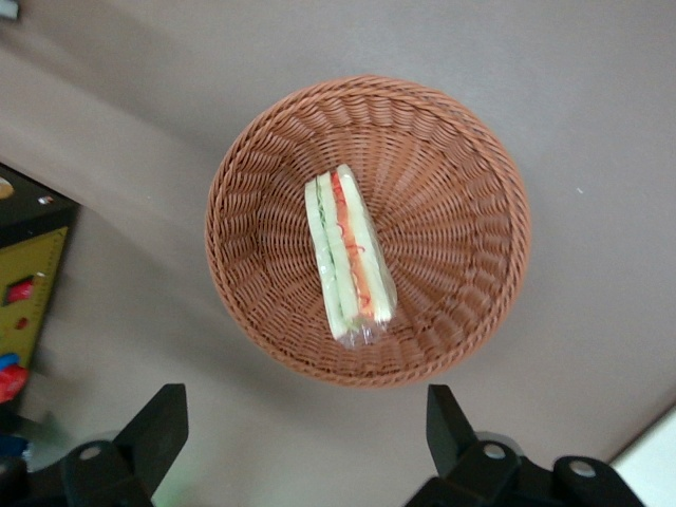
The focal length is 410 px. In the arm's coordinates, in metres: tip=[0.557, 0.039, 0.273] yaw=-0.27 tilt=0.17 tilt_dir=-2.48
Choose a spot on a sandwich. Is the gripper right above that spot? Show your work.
Sandwich: pixel (350, 259)
Spot straight below the gripper: (346, 257)
Offset right in the picture ≈ 0.002 m
Offset up in the picture ≈ -0.001 m
Picture right, in the arm's axes = (cos(yaw), sin(yaw)) = (cos(-0.27), sin(-0.27)) = (0.964, -0.267)
Picture up, in the arm's axes = (-sin(yaw), cos(yaw)) = (0.267, 0.964)
Move = offset right × picture right + offset up × picture up = 0.002 × (0.964, -0.267) + (-0.001) × (0.267, 0.964) = (0.002, -0.001) m
Target = tip + move = (0.557, 0.039) + (0.002, -0.001) = (0.559, 0.038) m
Distance to move = √(0.002² + (-0.001)²) = 0.002 m
Lined up (within 0.02 m)? 0.002 < 0.02, so yes
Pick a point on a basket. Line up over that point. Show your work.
Basket: pixel (465, 191)
Spot straight below the gripper: (346, 257)
Offset right in the picture ≈ 0.106 m
Offset up in the picture ≈ 0.042 m
Picture right, in the arm's axes = (cos(yaw), sin(yaw)) = (cos(-0.27), sin(-0.27)) = (0.964, -0.267)
Picture up, in the arm's axes = (-sin(yaw), cos(yaw)) = (0.267, 0.964)
Move = offset right × picture right + offset up × picture up = 0.106 × (0.964, -0.267) + 0.042 × (0.267, 0.964) = (0.113, 0.012) m
Target = tip + move = (0.557, 0.039) + (0.113, 0.012) = (0.670, 0.051) m
Distance to move = √(0.113² + 0.012²) = 0.114 m
Lined up to begin with (within 0.02 m)? 0.114 ≥ 0.02, so no
